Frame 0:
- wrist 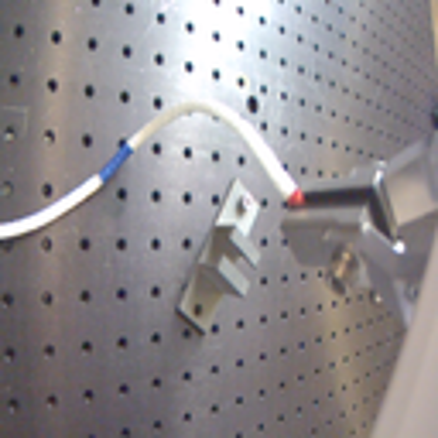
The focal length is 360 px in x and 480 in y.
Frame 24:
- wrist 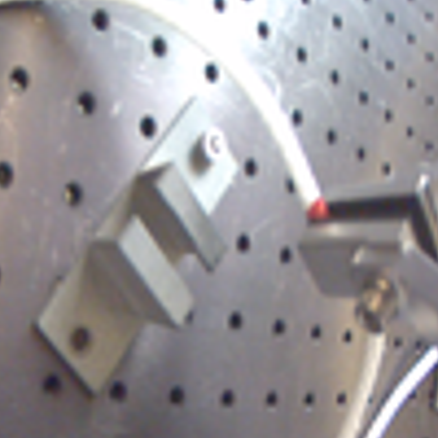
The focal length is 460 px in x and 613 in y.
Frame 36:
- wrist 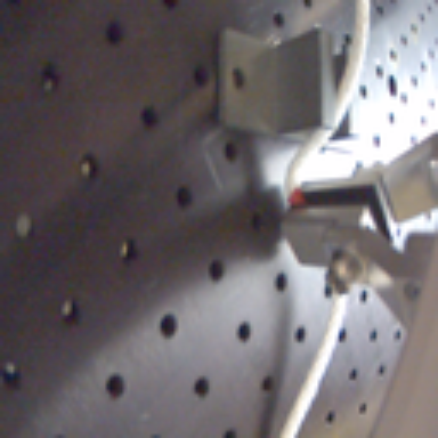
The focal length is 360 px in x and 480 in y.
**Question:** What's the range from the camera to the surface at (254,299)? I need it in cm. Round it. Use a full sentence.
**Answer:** The estimated depth of the surface at (254,299) from the camera is 14 cm.

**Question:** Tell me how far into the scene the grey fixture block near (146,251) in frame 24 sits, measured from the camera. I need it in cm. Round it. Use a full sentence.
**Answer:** Along the camera's viewing axis, the grey fixture block near (146,251) in frame 24 is 13 cm out.

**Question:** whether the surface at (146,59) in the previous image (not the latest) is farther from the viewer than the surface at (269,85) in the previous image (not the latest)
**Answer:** No.

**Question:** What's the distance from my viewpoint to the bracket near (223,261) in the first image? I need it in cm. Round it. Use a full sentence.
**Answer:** The distance between the lens and the bracket near (223,261) in the first image is 24 cm.

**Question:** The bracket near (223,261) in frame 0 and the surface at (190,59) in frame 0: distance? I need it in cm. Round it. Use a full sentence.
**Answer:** Measured in 3D, the distance from the bracket near (223,261) in frame 0 to the surface at (190,59) in frame 0 is 11 cm.

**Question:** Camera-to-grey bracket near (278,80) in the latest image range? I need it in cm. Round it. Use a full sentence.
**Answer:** In camera coordinates, the grey bracket near (278,80) in the latest image has a depth of 14 cm.

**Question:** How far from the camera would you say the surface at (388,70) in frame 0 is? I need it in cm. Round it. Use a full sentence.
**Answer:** Seen from the camera, the surface at (388,70) in frame 0 lies at a depth of 43 cm.

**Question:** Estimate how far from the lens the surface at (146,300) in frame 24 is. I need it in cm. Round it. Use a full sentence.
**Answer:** Looking through the camera, the surface at (146,300) in frame 24 is about 14 cm away.

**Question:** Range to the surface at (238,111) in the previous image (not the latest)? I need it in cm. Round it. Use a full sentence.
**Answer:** The range from the camera to the surface at (238,111) in the previous image (not the latest) is 19 cm.

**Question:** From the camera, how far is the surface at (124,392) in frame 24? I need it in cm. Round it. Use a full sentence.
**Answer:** The estimated depth of the surface at (124,392) in frame 24 from the camera is 16 cm.

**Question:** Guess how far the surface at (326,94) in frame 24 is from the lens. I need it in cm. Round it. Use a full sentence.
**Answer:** The depth of the surface at (326,94) in frame 24 is 22 cm.

